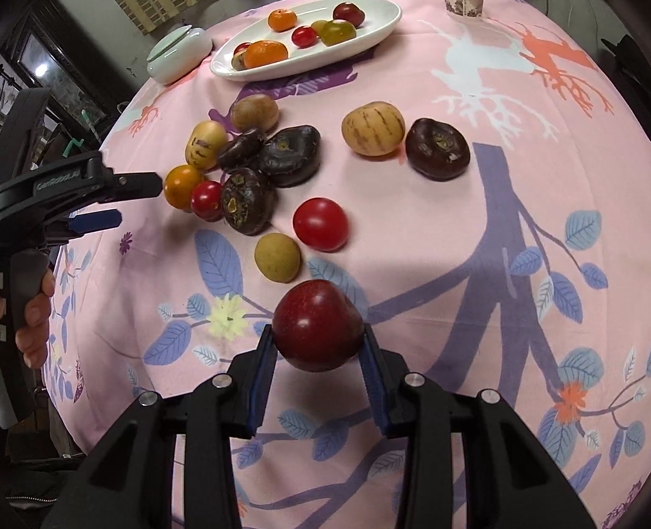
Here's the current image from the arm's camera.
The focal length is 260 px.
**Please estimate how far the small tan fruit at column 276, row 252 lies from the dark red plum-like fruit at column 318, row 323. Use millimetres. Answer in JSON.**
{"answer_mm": 57}

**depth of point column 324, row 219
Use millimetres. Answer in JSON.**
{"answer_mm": 139}

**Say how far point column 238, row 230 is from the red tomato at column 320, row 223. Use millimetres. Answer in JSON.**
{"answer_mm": 62}

